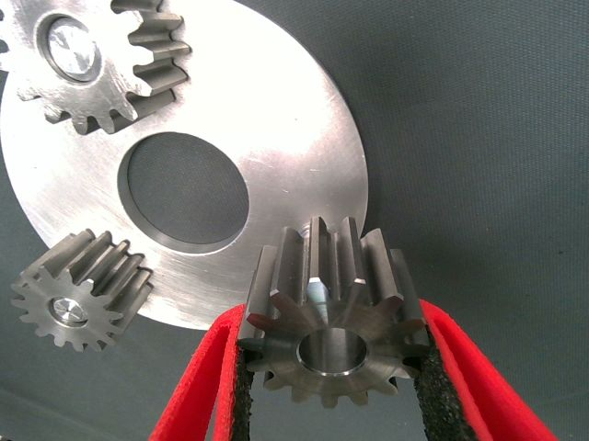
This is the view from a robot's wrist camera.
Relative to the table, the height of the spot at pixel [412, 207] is 0.0 inches.
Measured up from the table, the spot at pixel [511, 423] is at 3.5 inches.
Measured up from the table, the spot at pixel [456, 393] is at 3.3 inches.
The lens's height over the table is 5.1 inches.
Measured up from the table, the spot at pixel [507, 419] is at 3.5 inches.
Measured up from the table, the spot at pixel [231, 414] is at 3.6 inches.
